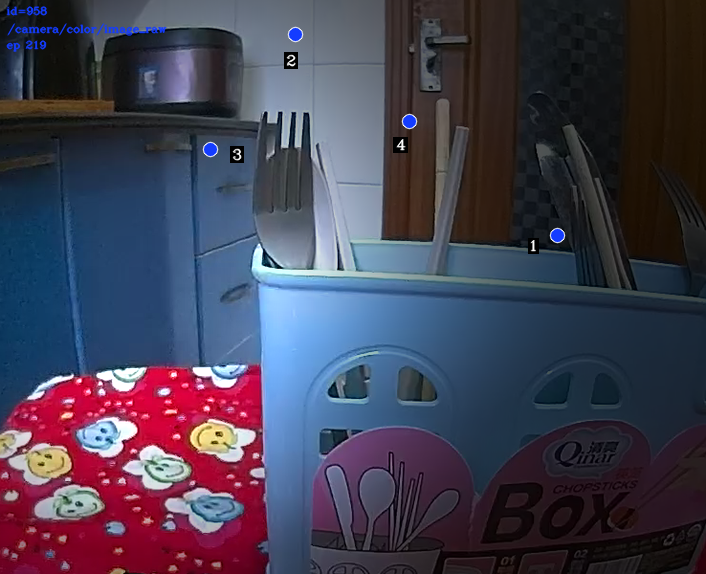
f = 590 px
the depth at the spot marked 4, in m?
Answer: 1.34 meters
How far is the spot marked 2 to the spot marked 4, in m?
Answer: 0.35 meters
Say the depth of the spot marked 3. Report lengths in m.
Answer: 1.13 meters
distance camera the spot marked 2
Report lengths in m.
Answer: 1.36 meters
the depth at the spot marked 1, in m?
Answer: 1.34 meters
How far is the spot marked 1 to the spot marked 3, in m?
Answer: 0.79 meters
